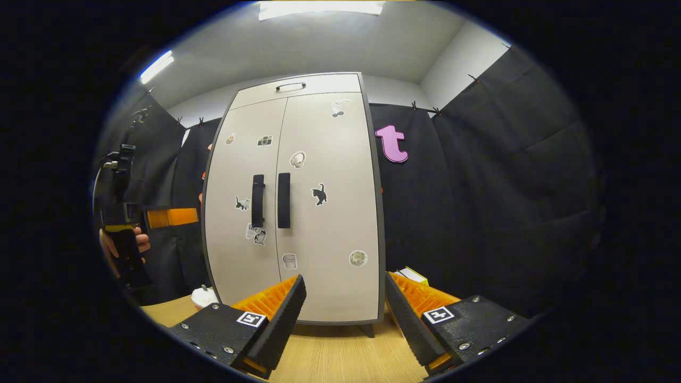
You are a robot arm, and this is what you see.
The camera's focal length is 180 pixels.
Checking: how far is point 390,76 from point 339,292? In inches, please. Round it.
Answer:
approx 94 in
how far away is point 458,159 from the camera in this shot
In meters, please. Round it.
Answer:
Maybe 0.80 m.
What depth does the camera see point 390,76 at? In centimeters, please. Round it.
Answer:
154 cm, roughly.
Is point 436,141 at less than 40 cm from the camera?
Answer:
No
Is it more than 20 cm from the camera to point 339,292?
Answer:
Yes
